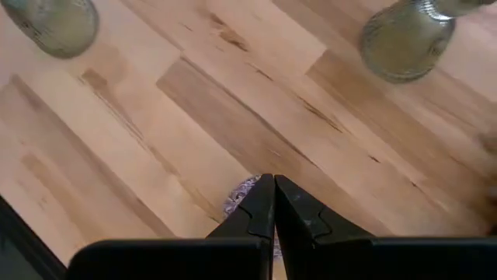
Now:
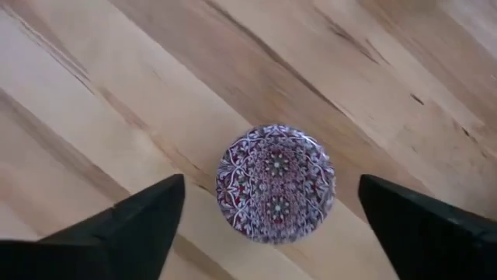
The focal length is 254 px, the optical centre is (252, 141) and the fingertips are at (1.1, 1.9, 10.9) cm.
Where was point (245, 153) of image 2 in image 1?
[243, 194]
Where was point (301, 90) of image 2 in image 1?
[288, 151]
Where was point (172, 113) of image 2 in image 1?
[196, 164]
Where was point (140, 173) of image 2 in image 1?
[172, 206]
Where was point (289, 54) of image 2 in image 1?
[278, 125]
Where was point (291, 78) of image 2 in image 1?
[281, 143]
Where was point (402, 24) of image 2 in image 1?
[360, 107]
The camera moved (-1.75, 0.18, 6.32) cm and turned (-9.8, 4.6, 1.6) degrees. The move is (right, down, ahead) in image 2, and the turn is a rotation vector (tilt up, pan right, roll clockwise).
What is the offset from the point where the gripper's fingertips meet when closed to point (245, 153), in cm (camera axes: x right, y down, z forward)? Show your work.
In image 1: (243, 194)
Lens distortion: small
With the camera's turn undone = (243, 194) rotated by (9.8, -4.6, -1.6) degrees = (224, 150)
Parallax in x = 224 − 245 = -21 px
Pixels from centre = 224 − 252 = -28 px
Depth = (focal length × move right − pixels from centre × move ahead) / parallax = (254 × (-1.75) − (-28) × 6.32) / (-21) = (-444.5 − (-176.96)) / (-21) = -267.54 / (-21) = 12.7 cm
Right of the camera = (x − centre x) × depth / focal length = (245 − 252) × 12.7 / 254 = -0.3 cm
Down from the camera = (y − centre y) × depth / focal length = (153 − 141) × 12.7 / 254 = 0.6 cm
From the fingertips = (right, down, depth) − fingertips = (-0.3, 0.6, 12.7) − (1.1, 1.9, 10.9) = (-1.4, -1.3, 1.8) cm
Would closing now pinch that exact spot? no
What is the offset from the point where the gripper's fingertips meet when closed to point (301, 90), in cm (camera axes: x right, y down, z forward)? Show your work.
In image 1: (288, 151)
Lens distortion: small
With the camera's turn undone = (288, 151) rotated by (9.8, -4.6, -1.6) degrees = (267, 107)
Parallax in x = 267 − 301 = -34 px
Pixels from centre = 267 − 252 = 15 px
Depth = (focal length × move right − pixels from centre × move ahead) / parallax = (254 × (-1.75) − 15 × 6.32) / (-34) = (-444.5 − 94.8) / (-34) = -539.3 / (-34) = 15.9 cm
Right of the camera = (x − centre x) × depth / focal length = (301 − 252) × 15.9 / 254 = 3.1 cm
Down from the camera = (y − centre y) × depth / focal length = (90 − 141) × 15.9 / 254 = -3.2 cm
From the fingertips = (right, down, depth) − fingertips = (3.1, -3.2, 15.9) − (1.1, 1.9, 10.9) = (2.0, -5.1, 5.0) cm
Would closing now pinch that exact spot? no
